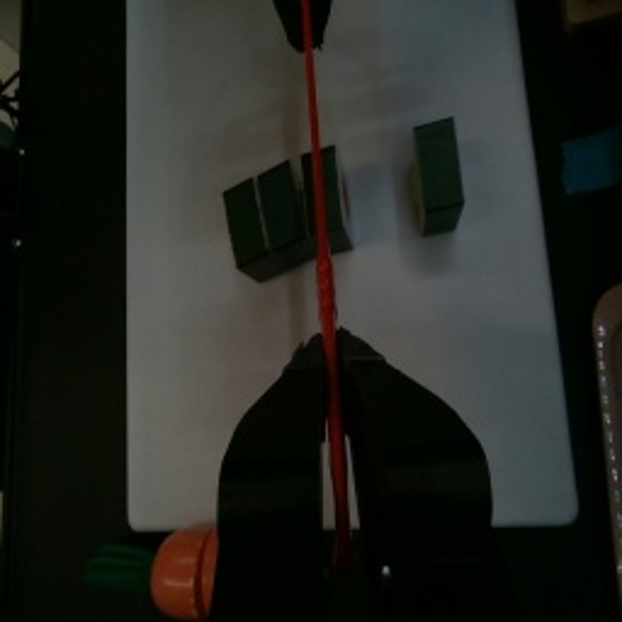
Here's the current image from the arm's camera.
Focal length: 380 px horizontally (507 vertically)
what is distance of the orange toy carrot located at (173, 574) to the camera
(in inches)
Approximately 8.5in.

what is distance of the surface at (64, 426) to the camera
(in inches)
Approximately 10.8in.

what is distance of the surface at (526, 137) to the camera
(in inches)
Approximately 8.5in.

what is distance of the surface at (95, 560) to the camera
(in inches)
Approximately 10.1in.

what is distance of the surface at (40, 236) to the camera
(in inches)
Approximately 11.5in.

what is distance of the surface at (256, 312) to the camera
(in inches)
Approximately 9.7in.

